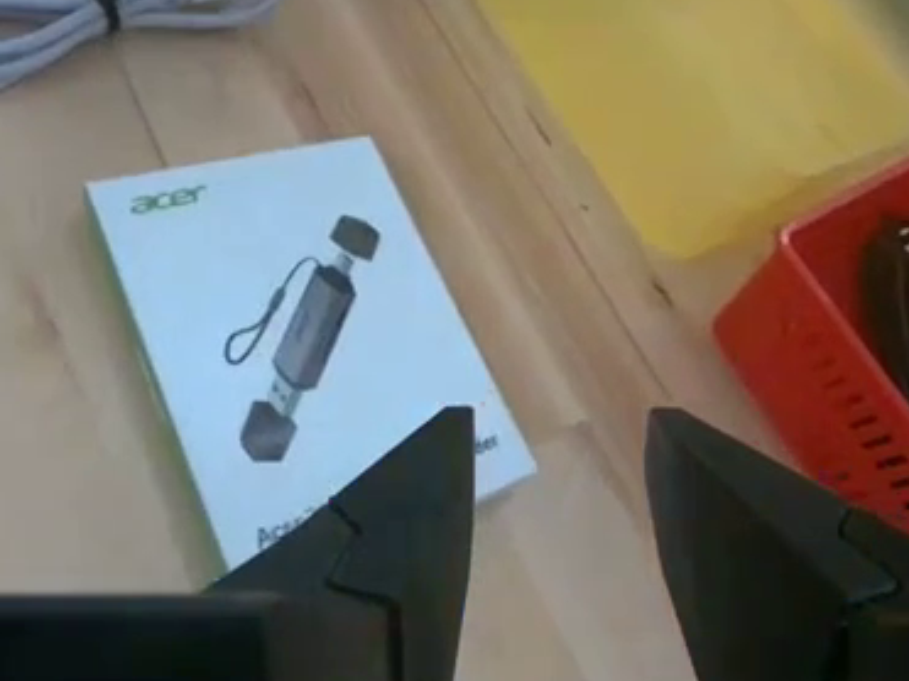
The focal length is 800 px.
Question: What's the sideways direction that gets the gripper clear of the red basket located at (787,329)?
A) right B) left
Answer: B

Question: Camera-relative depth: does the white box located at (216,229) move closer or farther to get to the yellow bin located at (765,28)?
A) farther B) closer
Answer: A

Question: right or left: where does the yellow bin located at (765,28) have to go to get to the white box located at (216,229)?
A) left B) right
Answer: A

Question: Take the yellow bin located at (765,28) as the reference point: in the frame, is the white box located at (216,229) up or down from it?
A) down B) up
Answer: A

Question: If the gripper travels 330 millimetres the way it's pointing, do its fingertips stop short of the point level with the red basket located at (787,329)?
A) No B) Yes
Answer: A

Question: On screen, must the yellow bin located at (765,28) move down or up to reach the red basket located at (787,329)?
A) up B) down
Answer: B

